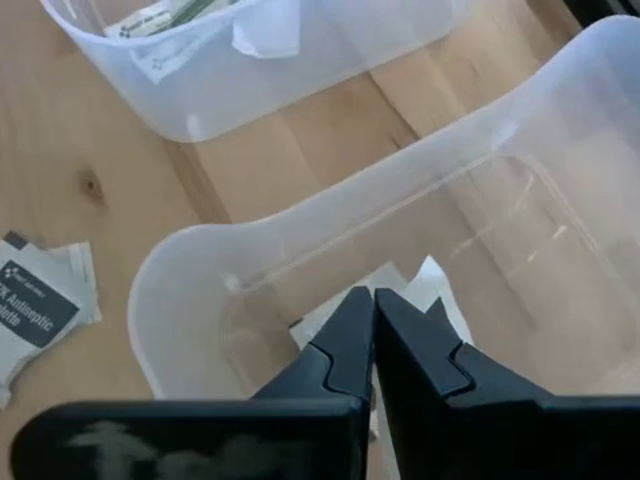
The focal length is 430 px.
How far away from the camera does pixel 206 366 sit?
7.15 inches

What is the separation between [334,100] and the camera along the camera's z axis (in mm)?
219

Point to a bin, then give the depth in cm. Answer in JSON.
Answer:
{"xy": [543, 254], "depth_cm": 20.7}

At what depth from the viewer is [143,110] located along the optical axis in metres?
0.21

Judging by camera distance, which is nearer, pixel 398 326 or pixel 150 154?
pixel 398 326

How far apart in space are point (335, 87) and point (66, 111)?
12.8cm

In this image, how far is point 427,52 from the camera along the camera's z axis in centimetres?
23.2

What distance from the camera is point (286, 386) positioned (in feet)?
0.20

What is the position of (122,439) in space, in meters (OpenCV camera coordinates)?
(-0.015, 0.015, 0.034)

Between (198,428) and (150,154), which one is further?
(150,154)

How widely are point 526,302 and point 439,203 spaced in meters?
0.06

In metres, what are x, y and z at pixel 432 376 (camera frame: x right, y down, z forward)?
(0.017, 0.021, 0.064)

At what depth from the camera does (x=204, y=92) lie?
210 mm

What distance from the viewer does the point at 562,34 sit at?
0.24m

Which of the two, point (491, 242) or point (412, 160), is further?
point (491, 242)

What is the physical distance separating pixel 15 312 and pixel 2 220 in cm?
4.2

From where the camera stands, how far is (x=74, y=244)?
0.19m

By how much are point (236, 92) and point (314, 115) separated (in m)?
0.04
